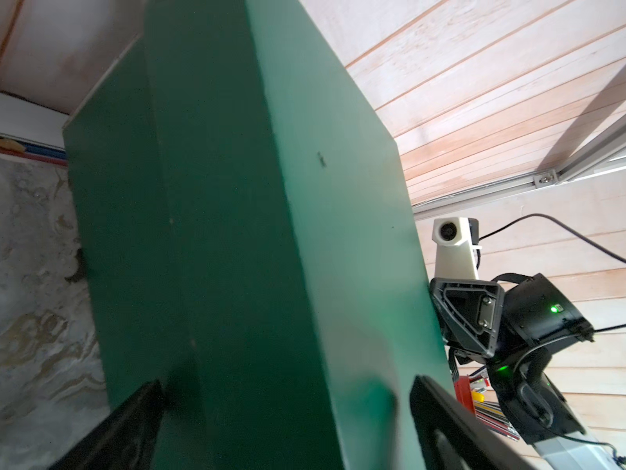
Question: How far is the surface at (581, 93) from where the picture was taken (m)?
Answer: 0.313

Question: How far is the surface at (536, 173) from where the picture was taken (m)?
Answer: 0.613

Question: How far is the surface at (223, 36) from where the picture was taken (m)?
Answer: 0.073

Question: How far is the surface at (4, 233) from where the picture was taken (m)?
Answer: 0.094

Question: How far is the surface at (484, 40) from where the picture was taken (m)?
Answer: 0.196

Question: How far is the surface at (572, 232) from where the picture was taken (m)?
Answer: 0.629

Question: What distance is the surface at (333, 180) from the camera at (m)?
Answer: 0.095

